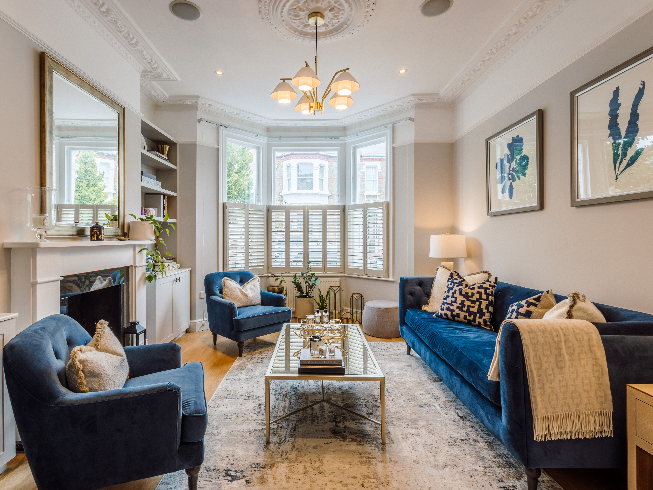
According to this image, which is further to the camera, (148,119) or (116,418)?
(148,119)

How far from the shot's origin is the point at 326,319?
2981mm

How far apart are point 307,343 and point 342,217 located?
3127 millimetres

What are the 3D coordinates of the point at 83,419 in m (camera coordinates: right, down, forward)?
(-0.99, 0.71, 1.34)

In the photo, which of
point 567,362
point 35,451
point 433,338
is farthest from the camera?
point 433,338

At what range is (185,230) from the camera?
14.7ft

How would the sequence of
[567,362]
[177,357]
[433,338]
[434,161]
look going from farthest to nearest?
[434,161] → [433,338] → [177,357] → [567,362]

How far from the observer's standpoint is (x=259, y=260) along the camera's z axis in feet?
17.4

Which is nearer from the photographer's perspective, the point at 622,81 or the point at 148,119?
the point at 622,81

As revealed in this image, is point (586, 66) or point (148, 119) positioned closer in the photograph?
point (586, 66)

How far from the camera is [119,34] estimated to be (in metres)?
2.94

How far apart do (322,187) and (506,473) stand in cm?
438

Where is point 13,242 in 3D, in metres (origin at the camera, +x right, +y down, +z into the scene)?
(-1.81, -0.02, 1.89)

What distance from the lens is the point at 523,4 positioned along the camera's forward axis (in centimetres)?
275

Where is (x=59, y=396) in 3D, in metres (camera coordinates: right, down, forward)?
(-1.07, 0.61, 1.33)

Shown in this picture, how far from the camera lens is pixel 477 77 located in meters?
3.88

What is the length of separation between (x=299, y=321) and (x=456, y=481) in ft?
11.5

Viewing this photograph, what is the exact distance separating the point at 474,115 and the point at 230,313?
3579mm

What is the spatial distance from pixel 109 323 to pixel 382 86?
3.92 metres

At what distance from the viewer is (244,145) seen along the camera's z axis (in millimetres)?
5204

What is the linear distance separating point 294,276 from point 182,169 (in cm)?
219

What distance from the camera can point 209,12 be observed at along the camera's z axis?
2.74 meters

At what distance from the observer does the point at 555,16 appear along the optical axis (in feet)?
8.99
